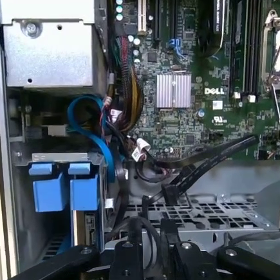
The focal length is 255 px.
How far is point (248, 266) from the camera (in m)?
0.10
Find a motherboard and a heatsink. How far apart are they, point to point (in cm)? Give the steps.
Motherboard: at (182, 131), depth ~ 33.7 cm
Heatsink: at (174, 90), depth ~ 32.0 cm
Gap across the image ~ 5.3 cm
Depth gap = 33.7 - 32.0 = 1.7 cm
Straight-line distance = sqrt(gap across the image**2 + depth gap**2) = sqrt(5.3**2 + 1.7**2) = 5.6 cm
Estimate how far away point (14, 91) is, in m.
0.20
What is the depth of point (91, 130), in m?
0.27
